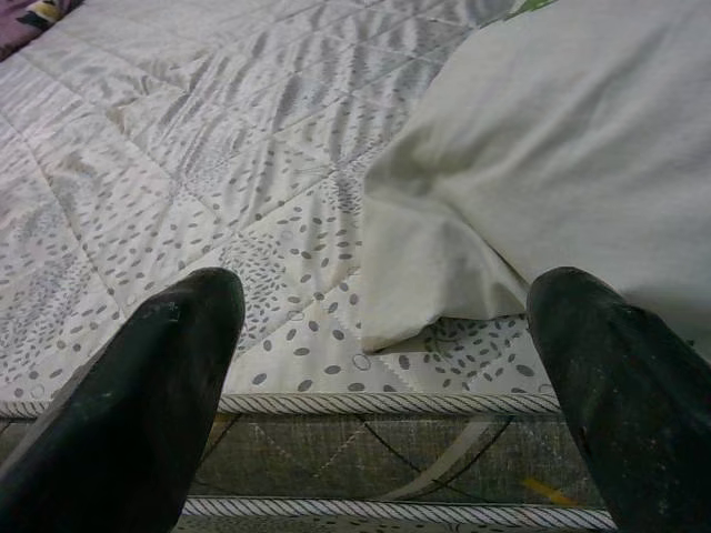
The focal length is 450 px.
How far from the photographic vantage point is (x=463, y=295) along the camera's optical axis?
23.4 centimetres

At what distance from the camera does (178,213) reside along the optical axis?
37.5cm

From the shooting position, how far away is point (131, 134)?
502mm

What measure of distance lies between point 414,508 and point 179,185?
32.3 centimetres

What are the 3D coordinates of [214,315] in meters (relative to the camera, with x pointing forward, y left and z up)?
(0.087, 0.028, -0.010)

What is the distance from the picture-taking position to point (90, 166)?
1.545ft

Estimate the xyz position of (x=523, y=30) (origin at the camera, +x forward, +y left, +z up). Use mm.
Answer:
(212, -78, 111)

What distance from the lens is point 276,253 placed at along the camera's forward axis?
31.8 centimetres

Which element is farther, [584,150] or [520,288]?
[520,288]

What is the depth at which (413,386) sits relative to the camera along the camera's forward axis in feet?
0.753

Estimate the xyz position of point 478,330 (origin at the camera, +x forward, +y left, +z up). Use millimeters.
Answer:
(241, -64, -35)

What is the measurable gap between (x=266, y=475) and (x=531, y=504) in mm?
141

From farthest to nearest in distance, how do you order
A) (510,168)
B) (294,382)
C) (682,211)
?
(294,382)
(510,168)
(682,211)

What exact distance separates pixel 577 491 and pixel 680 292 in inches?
4.56

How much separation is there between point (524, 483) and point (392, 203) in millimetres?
162

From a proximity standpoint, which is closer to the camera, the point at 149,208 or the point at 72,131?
the point at 149,208

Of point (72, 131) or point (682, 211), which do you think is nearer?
point (682, 211)

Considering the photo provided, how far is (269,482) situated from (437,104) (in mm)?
223

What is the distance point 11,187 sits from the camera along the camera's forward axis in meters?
0.475

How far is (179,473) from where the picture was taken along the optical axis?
0.073m

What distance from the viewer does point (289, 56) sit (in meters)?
0.567

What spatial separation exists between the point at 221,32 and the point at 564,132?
650 mm

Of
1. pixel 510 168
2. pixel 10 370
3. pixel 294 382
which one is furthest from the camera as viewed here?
pixel 10 370
